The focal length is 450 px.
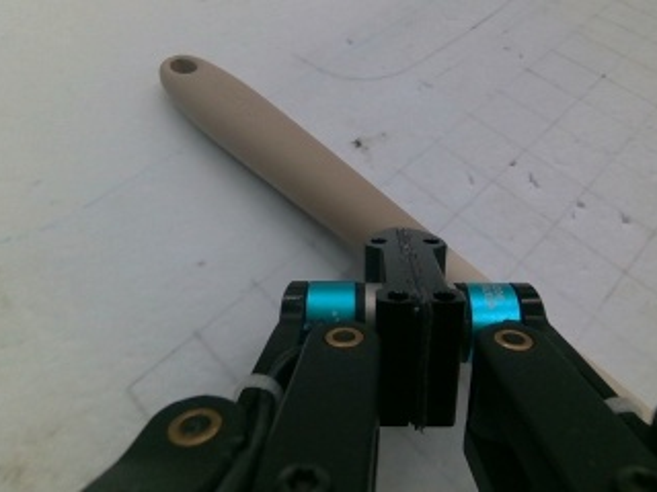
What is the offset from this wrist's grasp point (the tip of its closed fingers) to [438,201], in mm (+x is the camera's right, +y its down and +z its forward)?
(17, -21, 25)

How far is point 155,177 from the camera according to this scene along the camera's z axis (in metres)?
0.14

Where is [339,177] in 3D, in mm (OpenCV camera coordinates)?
(3, -19, 120)

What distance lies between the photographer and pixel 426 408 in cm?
7.4

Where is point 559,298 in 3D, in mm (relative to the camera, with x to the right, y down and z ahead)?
(64, 15, 119)

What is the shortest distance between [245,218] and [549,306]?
0.296 feet

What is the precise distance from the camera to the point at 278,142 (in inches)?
5.06

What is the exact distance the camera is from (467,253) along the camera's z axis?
127 mm

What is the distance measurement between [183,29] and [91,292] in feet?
0.39

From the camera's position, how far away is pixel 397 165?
0.15 metres

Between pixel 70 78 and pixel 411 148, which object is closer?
pixel 411 148

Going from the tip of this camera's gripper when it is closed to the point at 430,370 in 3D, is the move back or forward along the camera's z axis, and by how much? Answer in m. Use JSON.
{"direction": "back", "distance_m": 0.040}

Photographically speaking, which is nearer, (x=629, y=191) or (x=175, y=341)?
(x=175, y=341)

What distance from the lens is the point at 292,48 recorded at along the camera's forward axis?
180 millimetres

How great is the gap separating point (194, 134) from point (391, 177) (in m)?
0.07

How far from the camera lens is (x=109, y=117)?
15.9cm

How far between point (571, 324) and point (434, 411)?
2.49 inches

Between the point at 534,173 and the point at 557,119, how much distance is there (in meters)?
0.03

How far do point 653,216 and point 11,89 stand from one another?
0.736 ft

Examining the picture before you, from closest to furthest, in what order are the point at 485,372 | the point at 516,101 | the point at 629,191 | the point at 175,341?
1. the point at 485,372
2. the point at 175,341
3. the point at 629,191
4. the point at 516,101

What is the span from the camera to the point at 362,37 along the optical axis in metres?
0.18

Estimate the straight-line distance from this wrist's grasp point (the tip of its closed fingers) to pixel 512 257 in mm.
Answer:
39

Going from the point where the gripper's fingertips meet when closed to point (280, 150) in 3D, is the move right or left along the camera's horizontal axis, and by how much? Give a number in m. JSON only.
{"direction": "left", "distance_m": 0.030}

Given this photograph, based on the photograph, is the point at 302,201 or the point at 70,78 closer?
the point at 302,201

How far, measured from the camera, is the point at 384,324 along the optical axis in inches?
2.82

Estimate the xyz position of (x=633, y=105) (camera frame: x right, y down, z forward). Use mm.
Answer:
(116, -54, 161)

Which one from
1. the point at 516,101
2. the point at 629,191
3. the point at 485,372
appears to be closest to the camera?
the point at 485,372
